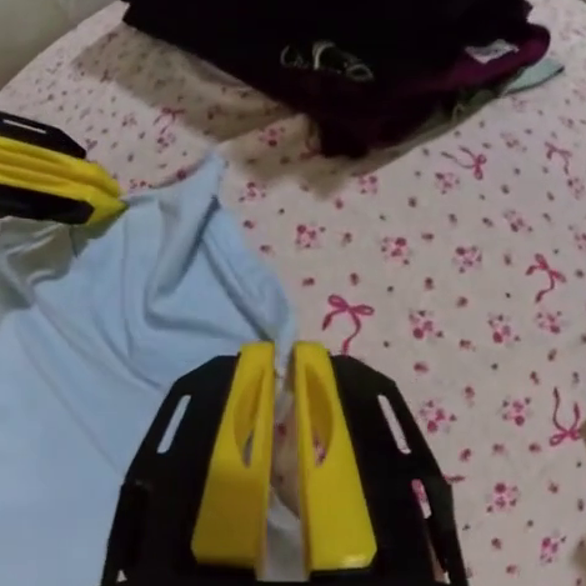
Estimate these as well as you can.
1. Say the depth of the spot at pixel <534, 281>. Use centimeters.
18.4 cm.
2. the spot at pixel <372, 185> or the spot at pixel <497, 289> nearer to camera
The spot at pixel <497, 289>.
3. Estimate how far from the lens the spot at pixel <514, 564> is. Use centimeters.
12.7 cm.
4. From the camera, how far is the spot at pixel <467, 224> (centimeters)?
20.0 cm.
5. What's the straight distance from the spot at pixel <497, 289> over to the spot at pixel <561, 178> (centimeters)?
11.9 cm.
